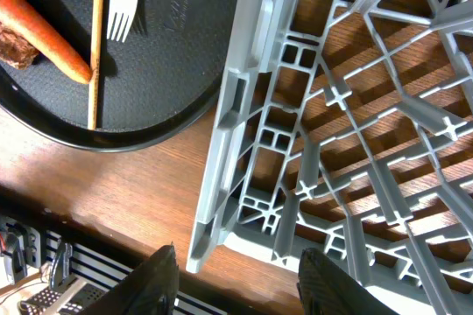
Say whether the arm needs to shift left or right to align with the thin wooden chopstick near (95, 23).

left

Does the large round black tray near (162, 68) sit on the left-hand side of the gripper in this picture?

yep

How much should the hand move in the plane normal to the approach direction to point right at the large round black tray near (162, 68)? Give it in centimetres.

7.0 cm left / 3.7 cm up

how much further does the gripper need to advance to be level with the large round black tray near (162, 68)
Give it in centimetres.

about 19.6 cm

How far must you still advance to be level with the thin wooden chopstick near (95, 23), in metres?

about 0.208 m

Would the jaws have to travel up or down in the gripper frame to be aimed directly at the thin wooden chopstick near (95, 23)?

up

